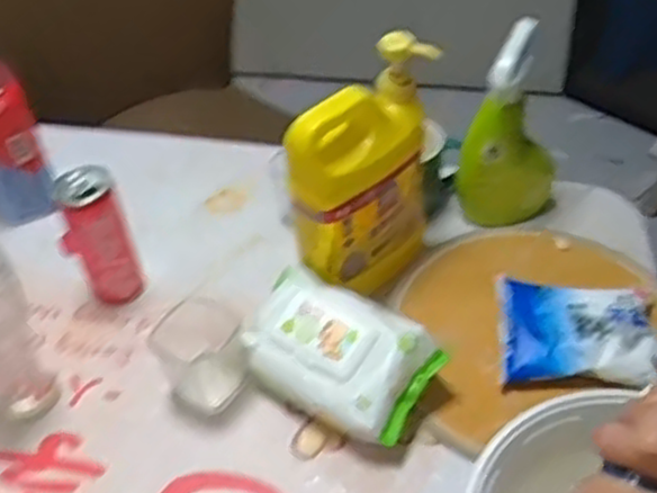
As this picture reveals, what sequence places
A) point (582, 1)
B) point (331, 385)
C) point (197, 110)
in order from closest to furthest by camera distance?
point (331, 385)
point (197, 110)
point (582, 1)

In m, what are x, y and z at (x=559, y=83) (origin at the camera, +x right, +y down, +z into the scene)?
(0.649, -0.457, 2.330)

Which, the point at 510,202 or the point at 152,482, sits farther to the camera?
the point at 510,202

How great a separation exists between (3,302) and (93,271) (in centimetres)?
13.7

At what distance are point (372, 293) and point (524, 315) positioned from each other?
196 mm

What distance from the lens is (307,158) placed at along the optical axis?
0.728m

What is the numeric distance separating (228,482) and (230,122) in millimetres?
1080

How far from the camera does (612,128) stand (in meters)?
2.235

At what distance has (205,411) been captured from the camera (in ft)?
2.550

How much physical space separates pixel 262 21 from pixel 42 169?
1585 mm

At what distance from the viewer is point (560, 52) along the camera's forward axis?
7.509 ft

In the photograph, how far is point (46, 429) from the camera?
78.5 centimetres

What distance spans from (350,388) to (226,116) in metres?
1.076

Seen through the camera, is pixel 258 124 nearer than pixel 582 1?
Yes

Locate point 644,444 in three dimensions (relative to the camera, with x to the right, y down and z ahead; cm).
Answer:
(18.2, 11.4, 47.7)

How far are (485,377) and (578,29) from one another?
172.9 cm

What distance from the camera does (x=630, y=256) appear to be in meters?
0.873

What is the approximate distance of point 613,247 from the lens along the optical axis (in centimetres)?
88.2

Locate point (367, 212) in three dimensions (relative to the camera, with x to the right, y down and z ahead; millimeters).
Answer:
(36, -32, 773)

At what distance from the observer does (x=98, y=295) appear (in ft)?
2.887

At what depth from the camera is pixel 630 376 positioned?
2.424 ft

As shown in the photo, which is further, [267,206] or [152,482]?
[267,206]

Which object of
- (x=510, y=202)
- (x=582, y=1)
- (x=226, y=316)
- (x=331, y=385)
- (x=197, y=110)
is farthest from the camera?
(x=582, y=1)
